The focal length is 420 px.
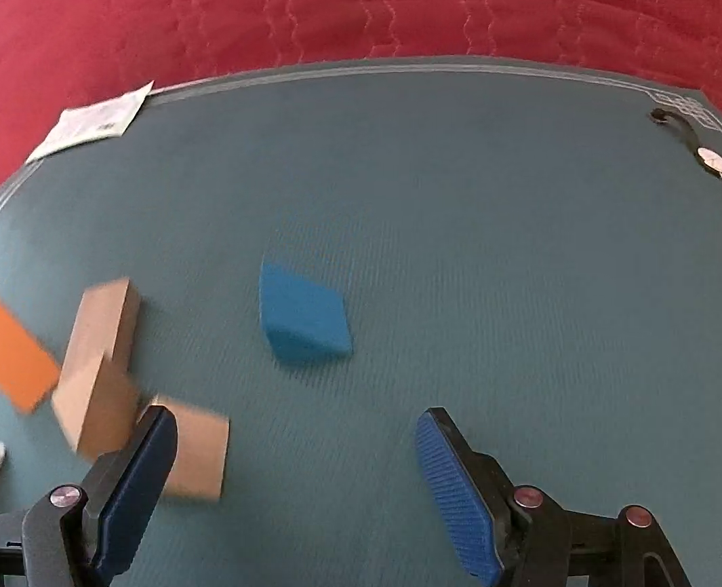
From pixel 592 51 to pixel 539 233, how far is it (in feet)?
1.013

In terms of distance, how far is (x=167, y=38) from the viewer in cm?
36.5

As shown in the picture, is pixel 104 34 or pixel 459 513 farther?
pixel 104 34

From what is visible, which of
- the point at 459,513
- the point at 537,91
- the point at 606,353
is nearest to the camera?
the point at 459,513

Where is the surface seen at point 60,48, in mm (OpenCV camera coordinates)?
(-364, -320, 359)

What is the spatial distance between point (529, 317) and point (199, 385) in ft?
0.430

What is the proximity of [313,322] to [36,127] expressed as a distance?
23.42 inches

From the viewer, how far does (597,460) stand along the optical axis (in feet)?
0.382

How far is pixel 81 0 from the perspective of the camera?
317mm

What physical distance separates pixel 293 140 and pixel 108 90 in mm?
335

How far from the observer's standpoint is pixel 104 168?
283 mm

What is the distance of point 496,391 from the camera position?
0.138m

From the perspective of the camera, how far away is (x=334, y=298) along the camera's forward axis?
16.4cm

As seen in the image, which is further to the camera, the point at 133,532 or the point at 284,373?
the point at 284,373

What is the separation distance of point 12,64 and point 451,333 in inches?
25.47

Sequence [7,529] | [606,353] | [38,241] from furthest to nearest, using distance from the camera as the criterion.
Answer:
[38,241] > [606,353] > [7,529]

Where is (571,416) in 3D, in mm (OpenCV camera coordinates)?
(75, 41, 128)

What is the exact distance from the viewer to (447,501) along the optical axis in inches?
3.53

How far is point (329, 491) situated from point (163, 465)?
0.172ft

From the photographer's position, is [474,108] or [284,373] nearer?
[284,373]

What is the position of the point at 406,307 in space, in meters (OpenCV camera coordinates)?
(0.018, 0.005, 0.166)

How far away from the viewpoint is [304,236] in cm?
19.9

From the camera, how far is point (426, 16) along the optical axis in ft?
1.119
